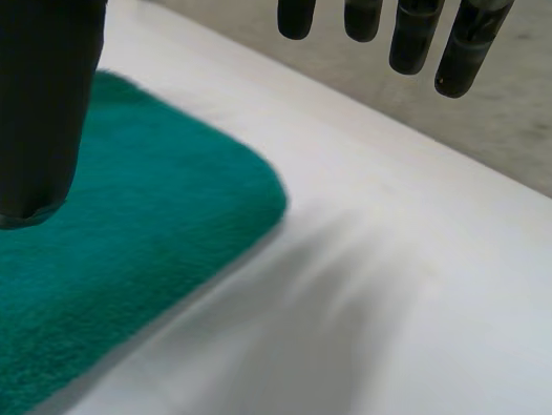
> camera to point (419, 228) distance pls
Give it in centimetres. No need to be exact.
35 cm
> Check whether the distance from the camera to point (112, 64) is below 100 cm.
Yes
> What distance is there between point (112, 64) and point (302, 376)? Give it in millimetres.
402 mm
